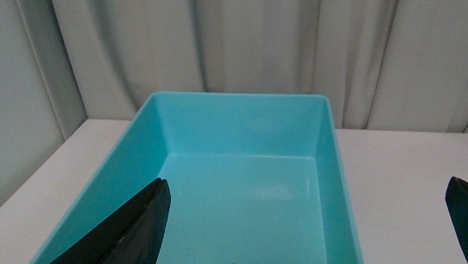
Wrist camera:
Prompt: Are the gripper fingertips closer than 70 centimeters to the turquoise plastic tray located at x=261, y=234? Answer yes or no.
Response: Yes.

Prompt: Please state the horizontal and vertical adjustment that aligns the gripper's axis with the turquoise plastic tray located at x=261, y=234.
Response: 2.1 centimeters to the left, 25.1 centimeters down.

